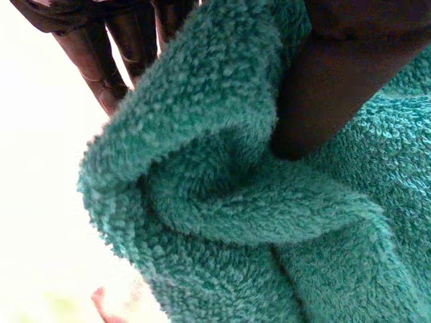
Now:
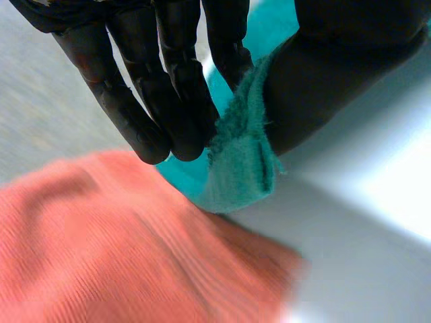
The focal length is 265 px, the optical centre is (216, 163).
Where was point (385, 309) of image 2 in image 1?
out of view
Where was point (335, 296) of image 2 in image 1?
out of view
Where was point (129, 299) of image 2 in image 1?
out of view
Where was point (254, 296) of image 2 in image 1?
out of view
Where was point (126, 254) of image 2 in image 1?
out of view
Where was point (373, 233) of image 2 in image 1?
out of view
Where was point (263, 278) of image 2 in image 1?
out of view
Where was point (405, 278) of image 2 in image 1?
out of view
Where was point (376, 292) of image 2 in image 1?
out of view
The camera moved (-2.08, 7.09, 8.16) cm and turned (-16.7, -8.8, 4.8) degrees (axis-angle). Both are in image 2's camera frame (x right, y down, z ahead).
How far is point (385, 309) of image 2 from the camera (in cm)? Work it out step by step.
Same point in image 1: out of view, so can't triangulate
Estimated depth ~ 12.8 cm
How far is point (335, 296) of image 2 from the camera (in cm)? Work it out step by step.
Same point in image 1: out of view, so can't triangulate
Estimated depth ~ 14.3 cm
